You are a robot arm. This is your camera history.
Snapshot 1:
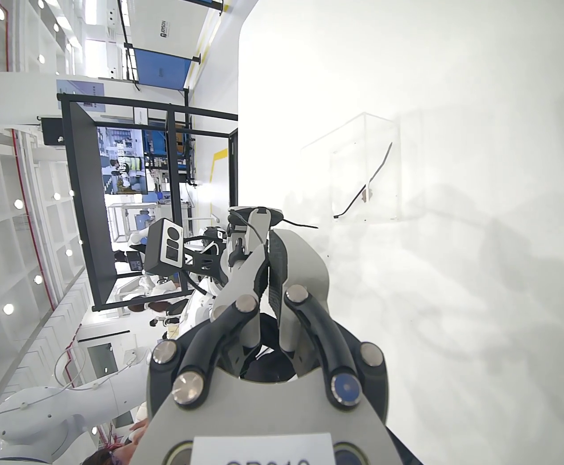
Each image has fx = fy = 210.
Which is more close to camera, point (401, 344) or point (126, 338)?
point (401, 344)
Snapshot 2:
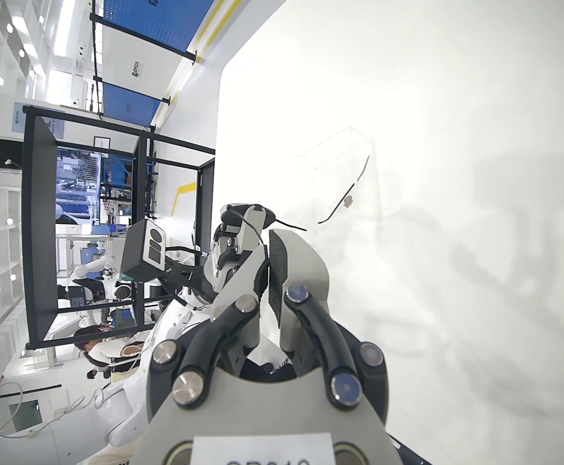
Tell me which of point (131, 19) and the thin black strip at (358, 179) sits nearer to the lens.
the thin black strip at (358, 179)
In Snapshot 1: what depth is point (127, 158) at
roughly 3.410 m
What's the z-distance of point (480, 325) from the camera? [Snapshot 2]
roughly 0.165 m
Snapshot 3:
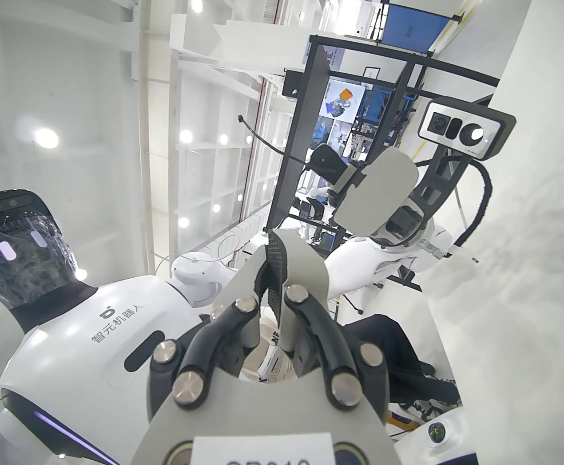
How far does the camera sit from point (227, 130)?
roughly 3.994 m
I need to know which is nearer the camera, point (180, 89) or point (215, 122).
point (180, 89)
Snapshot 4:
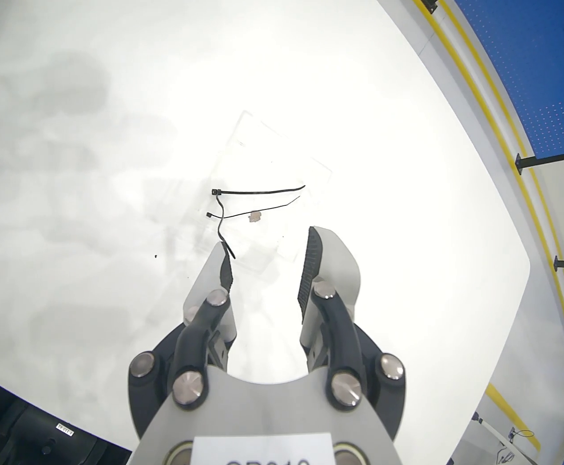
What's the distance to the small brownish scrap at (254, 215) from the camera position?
roughly 0.214 m
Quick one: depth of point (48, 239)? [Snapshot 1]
roughly 3.089 m
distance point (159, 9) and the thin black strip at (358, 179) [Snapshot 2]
roughly 3.359 m
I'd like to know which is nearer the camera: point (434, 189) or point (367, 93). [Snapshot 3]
point (434, 189)
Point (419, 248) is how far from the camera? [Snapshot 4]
roughly 0.311 m
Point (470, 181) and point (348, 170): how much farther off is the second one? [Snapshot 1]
roughly 0.099 m
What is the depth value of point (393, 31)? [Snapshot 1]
roughly 0.185 m
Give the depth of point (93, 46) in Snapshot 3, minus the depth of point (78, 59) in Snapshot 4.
1.794 m
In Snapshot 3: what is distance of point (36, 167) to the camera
roughly 1.881 m
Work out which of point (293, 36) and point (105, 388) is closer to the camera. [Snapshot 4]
point (105, 388)
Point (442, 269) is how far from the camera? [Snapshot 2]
roughly 0.187 m
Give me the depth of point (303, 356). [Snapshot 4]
roughly 0.236 m
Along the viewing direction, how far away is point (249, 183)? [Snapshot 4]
roughly 0.212 m
